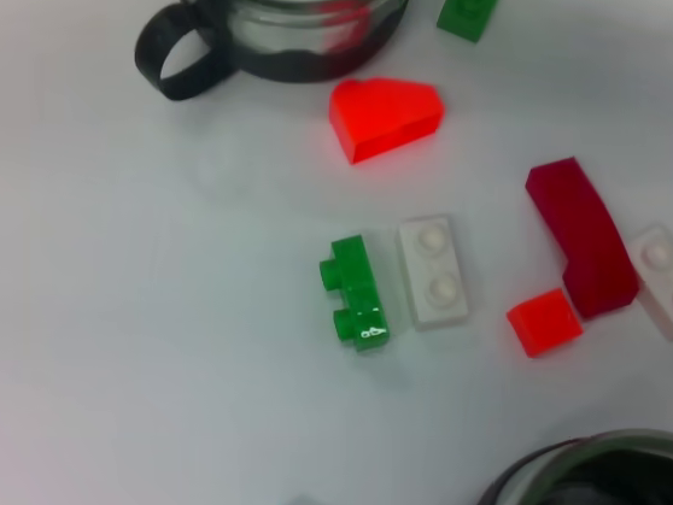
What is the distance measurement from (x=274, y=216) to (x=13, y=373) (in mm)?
88

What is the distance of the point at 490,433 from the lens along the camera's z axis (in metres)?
0.215

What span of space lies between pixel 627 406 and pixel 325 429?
0.301 feet

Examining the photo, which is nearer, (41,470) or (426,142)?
(41,470)

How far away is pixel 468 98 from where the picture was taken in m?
0.249

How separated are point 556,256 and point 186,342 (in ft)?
0.390

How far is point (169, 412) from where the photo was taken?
8.33 inches

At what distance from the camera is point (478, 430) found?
215 millimetres

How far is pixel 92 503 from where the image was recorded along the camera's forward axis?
0.203 meters

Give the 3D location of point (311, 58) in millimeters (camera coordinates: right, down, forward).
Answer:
(-7, -59, 223)

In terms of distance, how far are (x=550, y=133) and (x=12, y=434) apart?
191mm

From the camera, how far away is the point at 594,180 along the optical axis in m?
0.242

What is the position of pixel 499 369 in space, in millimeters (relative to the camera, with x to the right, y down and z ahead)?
(50, 36, 221)

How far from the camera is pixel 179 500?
204 millimetres

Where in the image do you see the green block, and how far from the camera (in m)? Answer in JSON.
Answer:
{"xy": [353, 291], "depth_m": 0.213}

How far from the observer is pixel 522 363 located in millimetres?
222

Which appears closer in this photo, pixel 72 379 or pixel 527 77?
pixel 72 379
